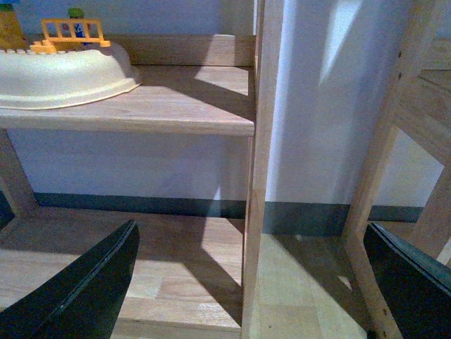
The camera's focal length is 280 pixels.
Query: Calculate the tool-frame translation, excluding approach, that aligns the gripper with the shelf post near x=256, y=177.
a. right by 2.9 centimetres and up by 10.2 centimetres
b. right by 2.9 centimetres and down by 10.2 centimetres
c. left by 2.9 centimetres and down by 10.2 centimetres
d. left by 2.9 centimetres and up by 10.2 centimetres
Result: b. right by 2.9 centimetres and down by 10.2 centimetres
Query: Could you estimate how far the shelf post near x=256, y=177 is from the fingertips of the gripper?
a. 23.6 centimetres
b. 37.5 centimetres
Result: a. 23.6 centimetres
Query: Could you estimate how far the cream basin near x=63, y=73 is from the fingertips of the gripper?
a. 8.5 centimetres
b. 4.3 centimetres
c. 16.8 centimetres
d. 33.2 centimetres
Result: d. 33.2 centimetres
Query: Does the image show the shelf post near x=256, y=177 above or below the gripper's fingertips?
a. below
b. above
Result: b. above
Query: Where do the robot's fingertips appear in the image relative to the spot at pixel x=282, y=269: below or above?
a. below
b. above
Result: b. above
